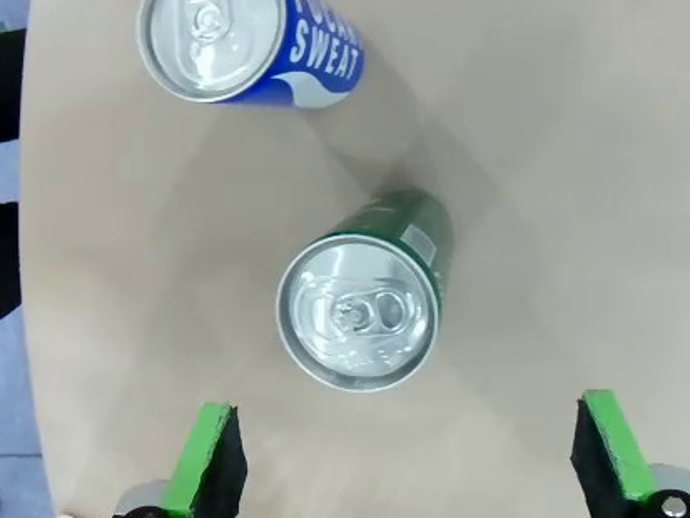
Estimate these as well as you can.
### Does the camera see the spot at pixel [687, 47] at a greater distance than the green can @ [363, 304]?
yes

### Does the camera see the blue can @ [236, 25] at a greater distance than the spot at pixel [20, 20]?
no

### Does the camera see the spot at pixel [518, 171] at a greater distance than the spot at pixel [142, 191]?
no

